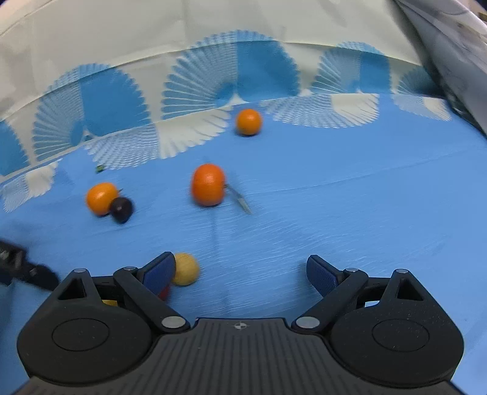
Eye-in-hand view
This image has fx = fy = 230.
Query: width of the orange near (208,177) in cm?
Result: 3.1 centimetres
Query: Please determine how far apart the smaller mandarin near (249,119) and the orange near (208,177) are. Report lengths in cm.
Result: 13.7 centimetres
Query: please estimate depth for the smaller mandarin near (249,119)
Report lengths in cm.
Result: 29.4 centimetres
